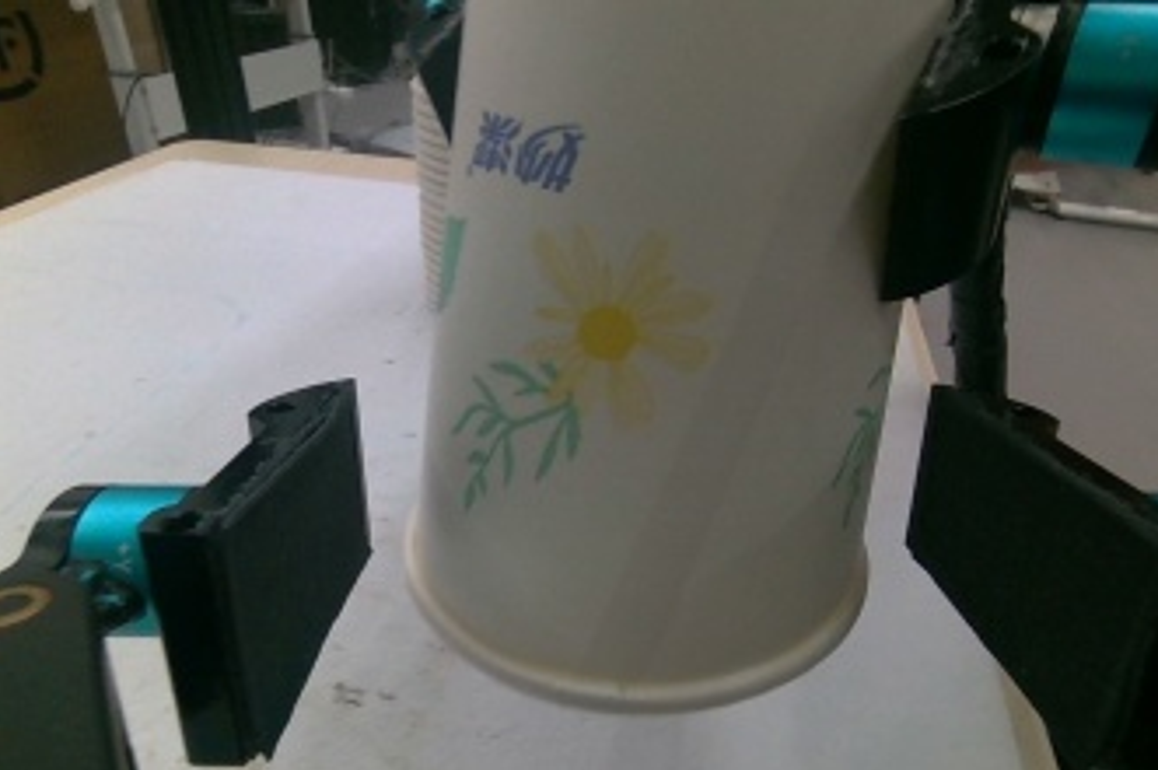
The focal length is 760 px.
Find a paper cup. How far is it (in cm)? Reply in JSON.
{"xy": [659, 365], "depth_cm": 8.3}
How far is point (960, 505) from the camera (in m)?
0.09
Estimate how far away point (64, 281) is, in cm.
38.4
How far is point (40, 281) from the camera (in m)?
0.38
